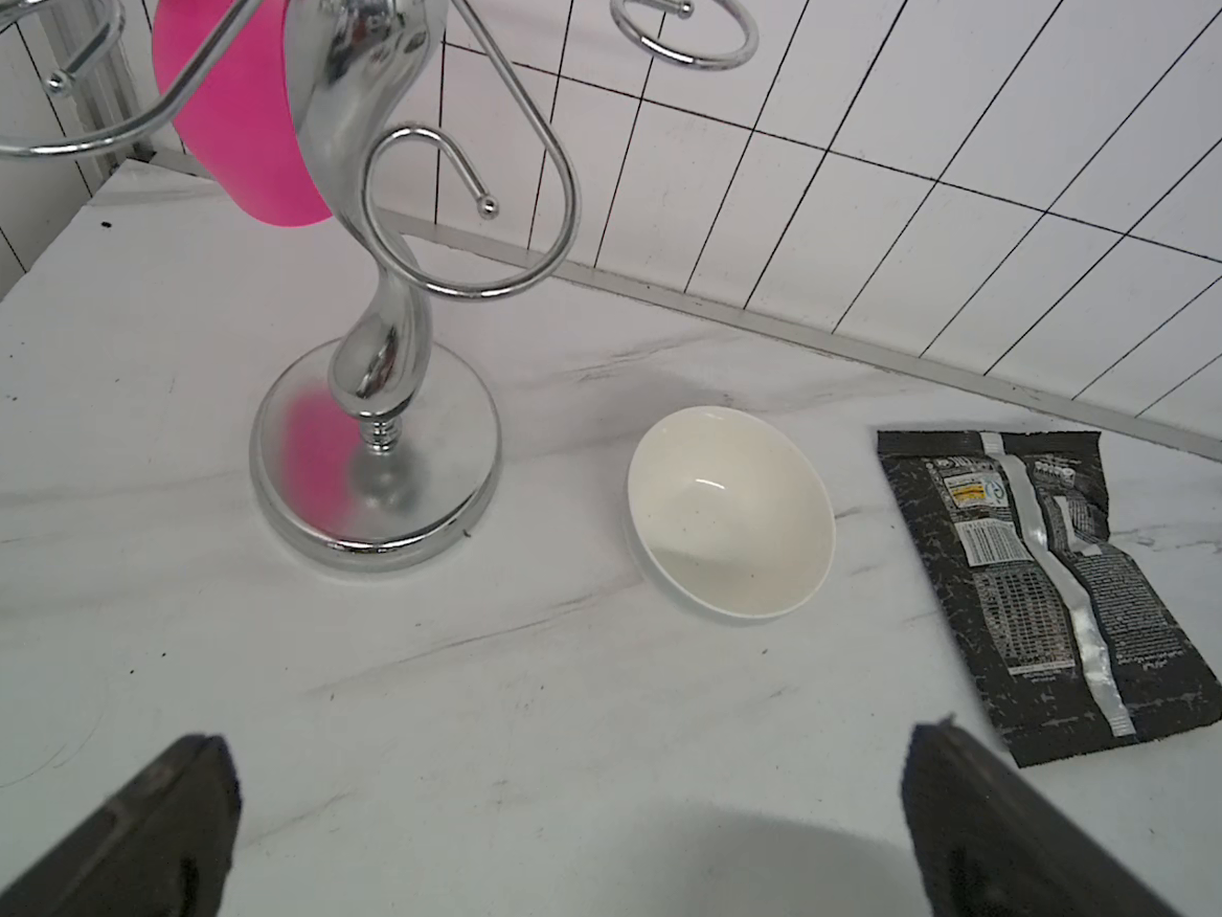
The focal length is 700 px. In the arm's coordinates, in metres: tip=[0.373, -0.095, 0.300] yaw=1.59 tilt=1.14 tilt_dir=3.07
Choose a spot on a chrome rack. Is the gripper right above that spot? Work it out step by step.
Chrome rack: pixel (369, 57)
Where the gripper would land: (423, 888)
Gap right in the image ≈ -0.054 m
Gap up in the image ≈ 0.192 m
Image right, in the arm's axes = (cos(yaw), sin(yaw)) = (cos(1.59), sin(1.59)) = (-0.019, 1.000)
Image up, in the arm's axes = (-sin(yaw), cos(yaw)) = (-1.000, -0.019)
Move = gap right × image right + gap up × image up = -0.054 × (-0.019, 1.000) + 0.192 × (-1.000, -0.019) = (-0.191, -0.058) m
Target = tip + move = (0.373, -0.095) + (-0.191, -0.058) = (0.182, -0.153) m
Distance to move = √((-0.191)² + (-0.058)²) = 0.200 m
Lined up (within 0.02 m)? 0.200 ≥ 0.02, so no
